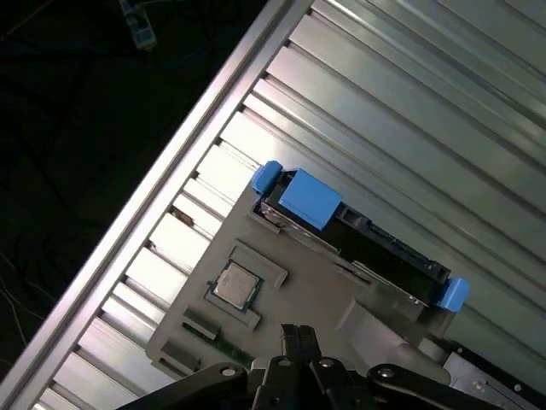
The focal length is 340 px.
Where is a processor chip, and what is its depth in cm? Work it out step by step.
Position in the image: (235, 286)
Endpoints: (220, 276), (252, 295)
Size in pixels = sqrt((252 - 220)^2 + (295 - 276)^2) = 37 px
Actual size: about 3.4 cm
Distance from the camera = focal length * actual size / size in pixels = 340 * 3.4 / 37 = 31.2 cm
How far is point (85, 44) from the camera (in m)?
1.117
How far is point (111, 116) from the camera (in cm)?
112.0
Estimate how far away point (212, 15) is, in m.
1.157
